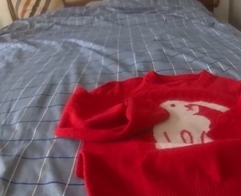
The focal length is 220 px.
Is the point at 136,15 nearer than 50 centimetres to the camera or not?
no
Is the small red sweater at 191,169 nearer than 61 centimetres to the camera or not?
yes
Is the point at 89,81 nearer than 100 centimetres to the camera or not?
yes
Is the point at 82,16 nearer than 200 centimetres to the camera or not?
yes
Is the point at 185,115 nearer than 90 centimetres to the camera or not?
yes
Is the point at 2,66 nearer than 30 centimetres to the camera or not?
no
